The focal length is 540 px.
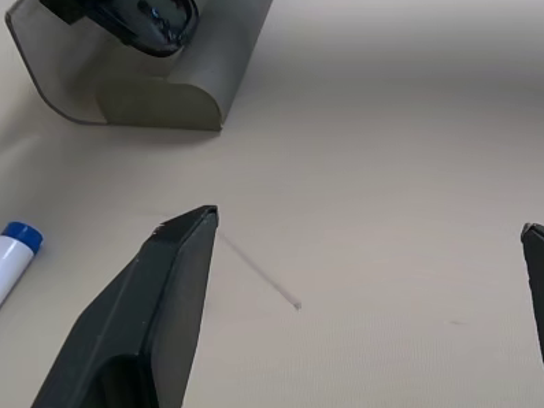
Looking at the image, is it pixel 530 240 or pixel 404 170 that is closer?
pixel 530 240

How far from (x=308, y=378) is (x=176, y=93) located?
0.137 meters

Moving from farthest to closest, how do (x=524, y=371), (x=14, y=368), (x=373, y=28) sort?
(x=373, y=28) → (x=14, y=368) → (x=524, y=371)

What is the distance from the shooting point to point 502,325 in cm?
18.1

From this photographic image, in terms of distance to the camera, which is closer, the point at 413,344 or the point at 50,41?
the point at 413,344

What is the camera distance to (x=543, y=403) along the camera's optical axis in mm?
163

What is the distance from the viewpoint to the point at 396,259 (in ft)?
0.667

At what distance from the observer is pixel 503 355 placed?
0.174m

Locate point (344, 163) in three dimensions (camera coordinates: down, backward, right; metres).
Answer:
(-0.018, -0.237, 0.032)

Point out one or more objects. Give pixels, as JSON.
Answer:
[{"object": "open grey glasses case", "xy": [193, 41]}]

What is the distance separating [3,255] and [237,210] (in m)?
0.090

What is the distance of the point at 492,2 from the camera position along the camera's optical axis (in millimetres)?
297

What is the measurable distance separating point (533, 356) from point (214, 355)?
0.357 feet

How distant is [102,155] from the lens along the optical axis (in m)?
0.260

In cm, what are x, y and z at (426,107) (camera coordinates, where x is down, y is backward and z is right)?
(-4.6, -25.1, 7.4)

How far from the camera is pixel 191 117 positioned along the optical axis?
0.255 m

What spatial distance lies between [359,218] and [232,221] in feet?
0.172

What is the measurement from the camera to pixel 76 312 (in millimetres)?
210
